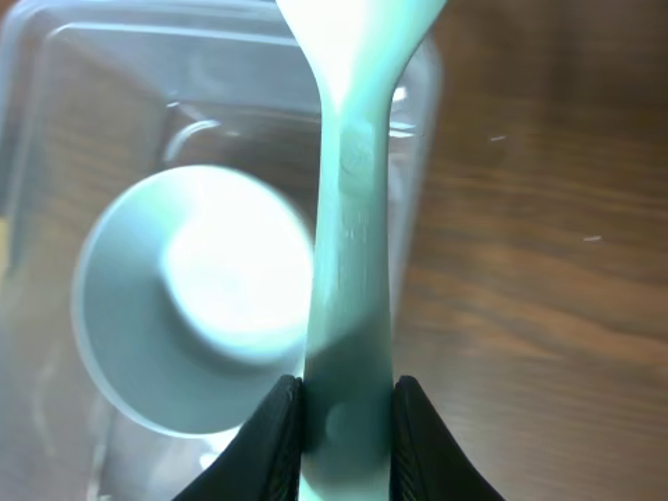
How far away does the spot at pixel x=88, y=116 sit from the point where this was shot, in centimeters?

22.2 centimeters

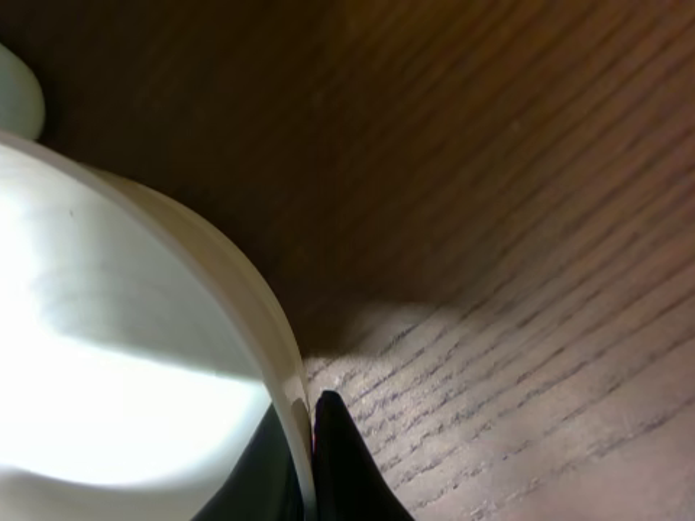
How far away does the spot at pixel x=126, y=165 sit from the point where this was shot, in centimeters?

9.9 centimeters

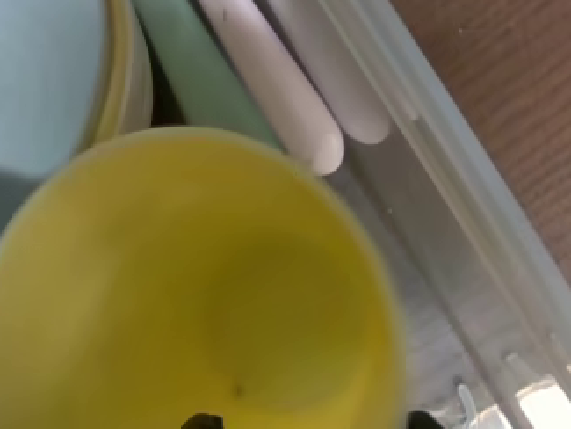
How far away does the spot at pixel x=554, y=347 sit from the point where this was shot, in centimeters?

16.5 centimeters

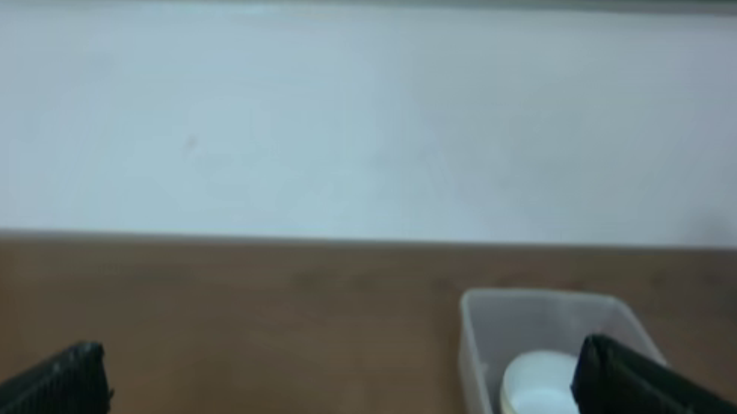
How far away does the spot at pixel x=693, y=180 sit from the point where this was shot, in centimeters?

75.7 centimeters

